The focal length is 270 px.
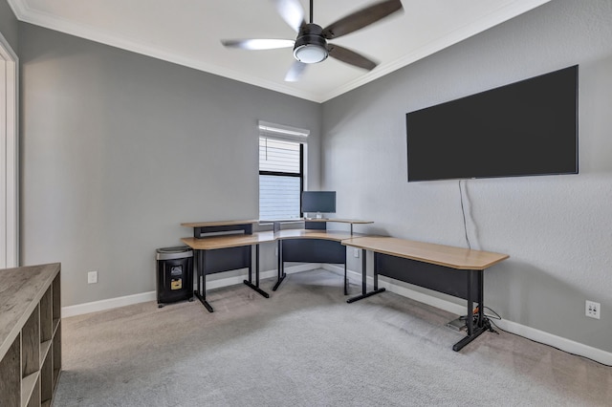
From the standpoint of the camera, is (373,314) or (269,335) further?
(373,314)

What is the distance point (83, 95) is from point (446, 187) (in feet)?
12.6

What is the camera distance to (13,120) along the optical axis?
7.63ft

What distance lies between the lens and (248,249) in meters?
3.67

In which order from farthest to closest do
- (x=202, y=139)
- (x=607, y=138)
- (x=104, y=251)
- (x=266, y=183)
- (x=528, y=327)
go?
1. (x=266, y=183)
2. (x=202, y=139)
3. (x=104, y=251)
4. (x=528, y=327)
5. (x=607, y=138)

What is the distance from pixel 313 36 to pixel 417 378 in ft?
8.20

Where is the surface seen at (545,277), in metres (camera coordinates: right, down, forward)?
(1.97, 0.61, 2.21)

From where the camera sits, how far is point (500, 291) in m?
2.47

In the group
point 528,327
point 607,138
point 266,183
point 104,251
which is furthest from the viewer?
point 266,183

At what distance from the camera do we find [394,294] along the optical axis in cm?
329

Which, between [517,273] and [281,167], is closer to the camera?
[517,273]

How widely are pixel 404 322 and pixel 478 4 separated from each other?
115 inches

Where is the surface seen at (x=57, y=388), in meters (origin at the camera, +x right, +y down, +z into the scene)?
(-1.55, 1.16, 1.68)

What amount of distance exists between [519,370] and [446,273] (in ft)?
3.02

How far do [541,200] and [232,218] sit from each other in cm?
328

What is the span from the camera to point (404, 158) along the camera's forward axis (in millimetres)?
3262

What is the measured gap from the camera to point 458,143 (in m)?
2.62

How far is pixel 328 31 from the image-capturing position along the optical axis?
1.95 m

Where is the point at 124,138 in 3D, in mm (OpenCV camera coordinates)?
(-1949, -704, 2891)

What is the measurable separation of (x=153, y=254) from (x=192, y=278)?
0.52 metres

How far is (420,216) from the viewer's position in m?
3.11

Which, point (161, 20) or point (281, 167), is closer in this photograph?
point (161, 20)

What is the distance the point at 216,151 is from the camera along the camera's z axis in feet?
11.5
